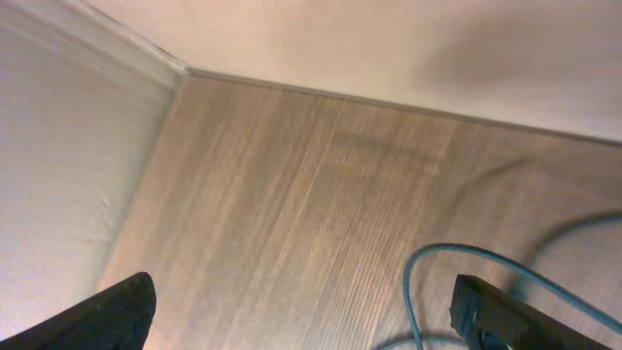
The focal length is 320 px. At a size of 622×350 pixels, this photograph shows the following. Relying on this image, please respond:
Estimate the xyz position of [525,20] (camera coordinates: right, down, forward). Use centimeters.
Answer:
(9.1, -6.4, 13.1)

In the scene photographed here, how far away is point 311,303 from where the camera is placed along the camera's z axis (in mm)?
281

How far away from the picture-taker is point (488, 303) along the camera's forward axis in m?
0.078

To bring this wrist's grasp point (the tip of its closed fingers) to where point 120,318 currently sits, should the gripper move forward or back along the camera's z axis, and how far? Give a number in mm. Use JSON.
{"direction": "back", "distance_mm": 19}

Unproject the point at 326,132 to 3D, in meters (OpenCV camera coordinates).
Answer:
(0.018, -0.042, 0.320)

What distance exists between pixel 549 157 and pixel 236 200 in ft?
0.954

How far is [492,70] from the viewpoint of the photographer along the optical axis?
0.173m

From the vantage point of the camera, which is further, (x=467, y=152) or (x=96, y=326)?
(x=467, y=152)

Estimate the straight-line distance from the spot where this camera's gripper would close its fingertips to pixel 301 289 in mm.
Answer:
208

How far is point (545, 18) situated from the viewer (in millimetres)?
127

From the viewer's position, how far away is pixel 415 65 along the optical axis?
0.202 meters

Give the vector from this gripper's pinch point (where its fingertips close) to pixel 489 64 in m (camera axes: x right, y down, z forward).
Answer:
(0.098, -0.094, 0.074)

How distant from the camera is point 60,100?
37.6 centimetres

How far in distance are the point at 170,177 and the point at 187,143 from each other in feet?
0.172

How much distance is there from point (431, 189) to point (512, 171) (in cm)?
5.7

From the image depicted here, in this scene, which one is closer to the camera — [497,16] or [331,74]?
[497,16]

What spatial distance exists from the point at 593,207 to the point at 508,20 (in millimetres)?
144

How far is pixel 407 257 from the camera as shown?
25.0 centimetres

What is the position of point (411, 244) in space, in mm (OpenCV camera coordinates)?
(82, 56, 250)

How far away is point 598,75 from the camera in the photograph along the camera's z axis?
0.147 metres

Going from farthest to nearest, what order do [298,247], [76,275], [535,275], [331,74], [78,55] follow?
[76,275] > [78,55] > [298,247] > [331,74] > [535,275]

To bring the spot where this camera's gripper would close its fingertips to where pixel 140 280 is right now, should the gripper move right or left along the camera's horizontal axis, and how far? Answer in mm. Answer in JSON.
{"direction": "left", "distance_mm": 46}

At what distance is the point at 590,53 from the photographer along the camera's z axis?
0.136 m

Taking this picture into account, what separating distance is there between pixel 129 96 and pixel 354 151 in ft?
1.088

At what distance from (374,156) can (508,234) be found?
0.393 ft

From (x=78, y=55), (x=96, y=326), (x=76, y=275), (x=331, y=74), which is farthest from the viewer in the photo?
(x=76, y=275)
